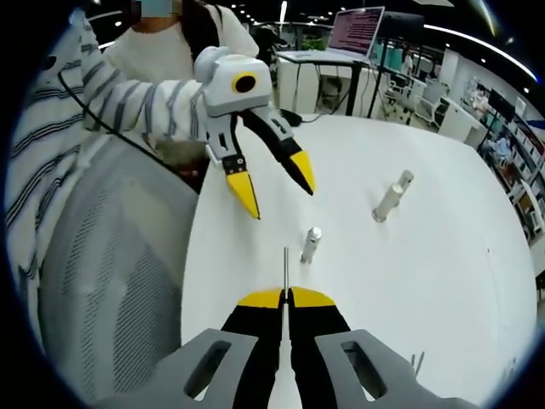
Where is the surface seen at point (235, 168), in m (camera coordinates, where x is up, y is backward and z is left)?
(0.039, -0.168, 0.044)

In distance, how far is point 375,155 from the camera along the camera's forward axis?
1.130 feet

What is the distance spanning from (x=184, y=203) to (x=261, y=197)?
125mm

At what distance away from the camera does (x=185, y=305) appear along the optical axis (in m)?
0.171

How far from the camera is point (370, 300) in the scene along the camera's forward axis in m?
0.176

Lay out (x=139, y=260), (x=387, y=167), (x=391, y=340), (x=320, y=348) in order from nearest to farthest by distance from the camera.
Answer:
(x=320, y=348) → (x=391, y=340) → (x=139, y=260) → (x=387, y=167)

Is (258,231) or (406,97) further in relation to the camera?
(406,97)

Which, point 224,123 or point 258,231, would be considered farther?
point 258,231

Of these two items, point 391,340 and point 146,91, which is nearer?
point 391,340

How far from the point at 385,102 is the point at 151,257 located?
10.331 feet

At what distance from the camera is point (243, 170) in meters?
0.170

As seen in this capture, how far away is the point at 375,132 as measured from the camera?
0.412 meters

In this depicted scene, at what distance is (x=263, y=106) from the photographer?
198 millimetres

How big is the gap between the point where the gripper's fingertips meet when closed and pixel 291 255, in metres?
0.090

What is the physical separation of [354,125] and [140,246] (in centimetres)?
53.0

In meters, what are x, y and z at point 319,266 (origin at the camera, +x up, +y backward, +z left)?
(-0.069, -0.206, -0.046)

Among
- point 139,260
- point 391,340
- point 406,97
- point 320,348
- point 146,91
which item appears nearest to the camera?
point 320,348

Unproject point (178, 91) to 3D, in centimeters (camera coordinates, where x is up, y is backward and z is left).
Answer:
(18.1, -20.2, 15.8)

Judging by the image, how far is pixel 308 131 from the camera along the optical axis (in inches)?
15.46

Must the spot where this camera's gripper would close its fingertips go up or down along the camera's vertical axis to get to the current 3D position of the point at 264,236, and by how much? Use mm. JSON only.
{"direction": "up", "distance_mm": 26}

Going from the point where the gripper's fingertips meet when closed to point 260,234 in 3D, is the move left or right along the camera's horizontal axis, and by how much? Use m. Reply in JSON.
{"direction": "left", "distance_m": 0.031}

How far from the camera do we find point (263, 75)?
5.90 inches

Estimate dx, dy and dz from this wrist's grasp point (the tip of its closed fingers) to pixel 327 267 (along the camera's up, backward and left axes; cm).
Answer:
(-0.9, -7.9, -5.2)

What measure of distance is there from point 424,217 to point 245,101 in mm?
329

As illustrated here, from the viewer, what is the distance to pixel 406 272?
0.192 metres

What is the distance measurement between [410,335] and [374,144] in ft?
1.291

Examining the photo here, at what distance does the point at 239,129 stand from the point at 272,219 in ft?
0.892
